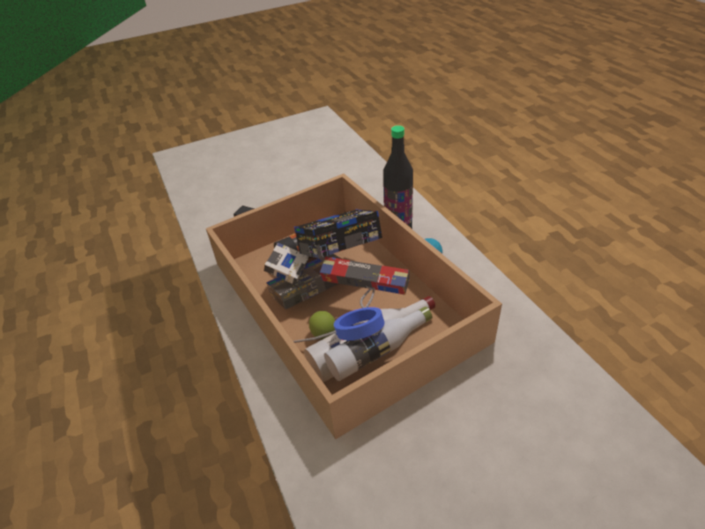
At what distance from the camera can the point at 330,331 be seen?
3.663 feet

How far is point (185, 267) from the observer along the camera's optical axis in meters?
2.377

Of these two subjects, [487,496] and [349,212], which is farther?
[349,212]

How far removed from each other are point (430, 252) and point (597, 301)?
1210 mm

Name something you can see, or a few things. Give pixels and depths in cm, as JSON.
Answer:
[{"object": "box", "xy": [337, 233], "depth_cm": 115.7}, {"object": "bottle", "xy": [398, 179], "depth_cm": 126.7}]

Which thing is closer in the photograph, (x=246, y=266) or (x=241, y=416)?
(x=246, y=266)

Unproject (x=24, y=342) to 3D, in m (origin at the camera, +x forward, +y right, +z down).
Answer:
(2.101, -1.321, 0.314)

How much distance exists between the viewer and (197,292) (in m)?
2.253

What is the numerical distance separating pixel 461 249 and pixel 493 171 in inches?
62.89

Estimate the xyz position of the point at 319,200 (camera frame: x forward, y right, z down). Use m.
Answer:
(1.414, -0.090, -0.173)

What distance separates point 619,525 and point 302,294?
0.737 metres

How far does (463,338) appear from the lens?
1029 mm

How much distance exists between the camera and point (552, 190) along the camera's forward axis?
2.635m

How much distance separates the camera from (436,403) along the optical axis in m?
1.016

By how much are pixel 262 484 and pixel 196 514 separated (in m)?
0.203

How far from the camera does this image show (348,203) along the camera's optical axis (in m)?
1.449

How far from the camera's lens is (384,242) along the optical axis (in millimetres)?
1353

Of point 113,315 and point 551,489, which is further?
point 113,315
